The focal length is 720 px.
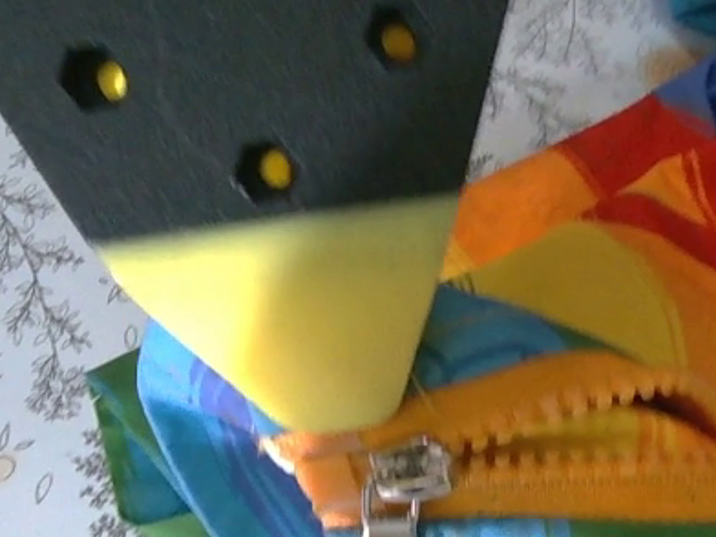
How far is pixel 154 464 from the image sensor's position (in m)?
0.20

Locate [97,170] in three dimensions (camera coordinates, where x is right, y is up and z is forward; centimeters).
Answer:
(-2.3, 0.9, 6.8)

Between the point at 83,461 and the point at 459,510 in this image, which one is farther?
the point at 83,461

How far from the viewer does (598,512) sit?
0.09 metres

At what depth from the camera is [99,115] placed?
66mm

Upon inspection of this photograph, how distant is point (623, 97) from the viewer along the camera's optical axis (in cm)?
29.1

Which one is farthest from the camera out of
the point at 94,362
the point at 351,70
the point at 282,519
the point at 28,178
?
the point at 28,178

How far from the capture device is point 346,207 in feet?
0.22

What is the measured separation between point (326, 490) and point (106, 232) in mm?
48

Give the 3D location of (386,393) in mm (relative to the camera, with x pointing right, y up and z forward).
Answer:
(4, -16, 88)

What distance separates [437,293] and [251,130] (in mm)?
40

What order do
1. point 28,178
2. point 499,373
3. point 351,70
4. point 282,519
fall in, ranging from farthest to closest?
1. point 28,178
2. point 282,519
3. point 499,373
4. point 351,70

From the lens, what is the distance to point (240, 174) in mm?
68

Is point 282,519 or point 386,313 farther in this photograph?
point 282,519

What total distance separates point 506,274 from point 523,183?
6.6cm

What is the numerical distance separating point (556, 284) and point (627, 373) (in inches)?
3.94

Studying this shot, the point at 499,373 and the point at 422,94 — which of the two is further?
the point at 499,373

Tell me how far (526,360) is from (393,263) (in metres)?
0.03

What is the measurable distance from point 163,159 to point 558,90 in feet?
0.84

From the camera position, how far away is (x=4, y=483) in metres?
0.21

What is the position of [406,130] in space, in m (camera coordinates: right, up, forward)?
(0.005, 0.013, 0.066)

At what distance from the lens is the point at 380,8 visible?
0.06 m

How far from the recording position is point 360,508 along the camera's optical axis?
0.10 metres
